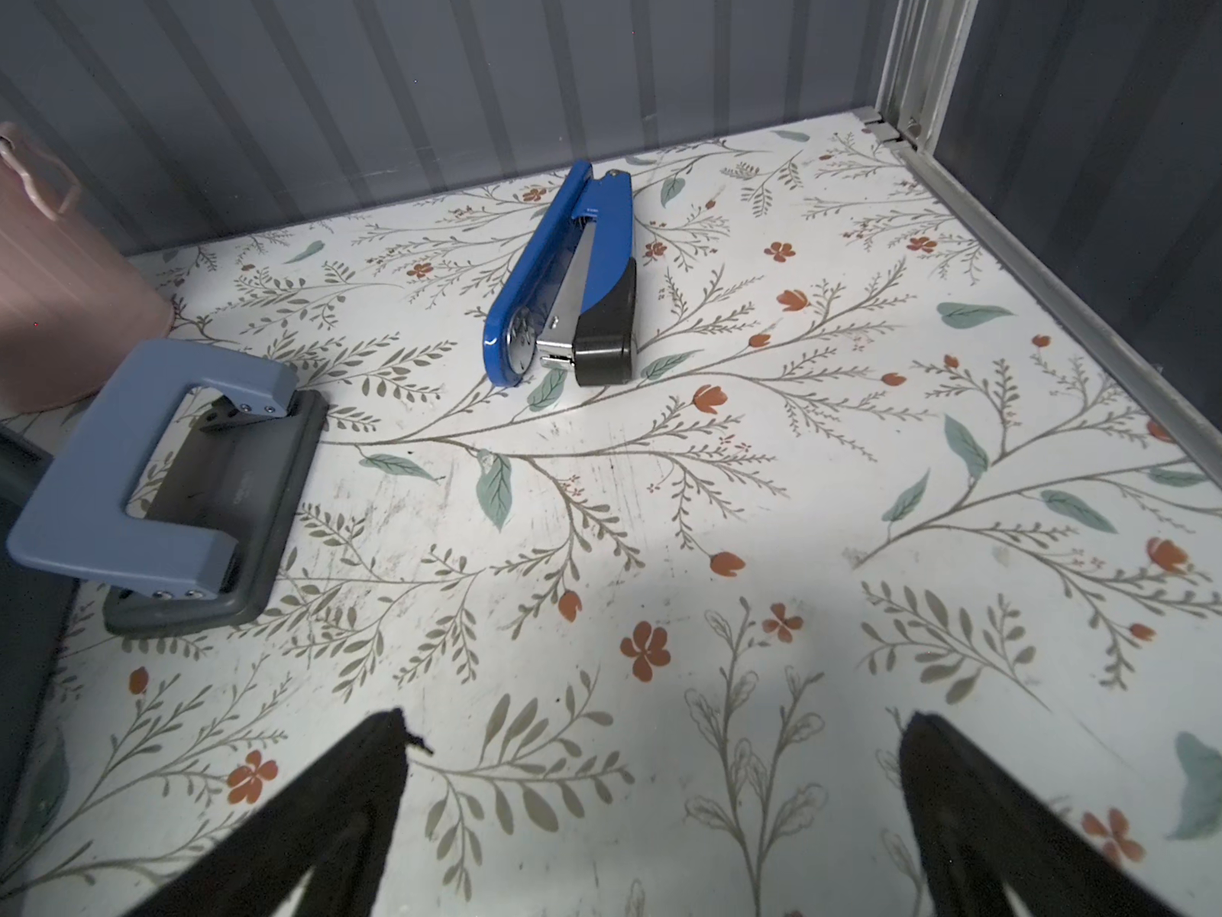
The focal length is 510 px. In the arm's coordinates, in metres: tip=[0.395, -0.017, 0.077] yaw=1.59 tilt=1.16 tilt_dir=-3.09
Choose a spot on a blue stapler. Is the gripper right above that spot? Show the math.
Blue stapler: at (561, 316)
Spot straight below the gripper: (681, 801)
Gap right in the picture ~ -0.049 m
Gap up in the picture ~ 0.170 m
Picture right, in the arm's axes = (cos(yaw), sin(yaw)) = (cos(1.59), sin(1.59)) = (-0.019, 1.000)
Picture up, in the arm's axes = (-sin(yaw), cos(yaw)) = (-1.000, -0.019)
Move = gap right * picture right + gap up * picture up = -0.049 * (-0.019, 1.000) + 0.170 * (-1.000, -0.019) = (-0.169, -0.052) m
New position = tip + move = (0.395, -0.017) + (-0.169, -0.052) = (0.226, -0.069) m
Length of the move = sqrt((-0.169)**2 + (-0.052)**2) = 0.177 m
Lined up (within 0.02 m)? 0.177 >= 0.02, so no
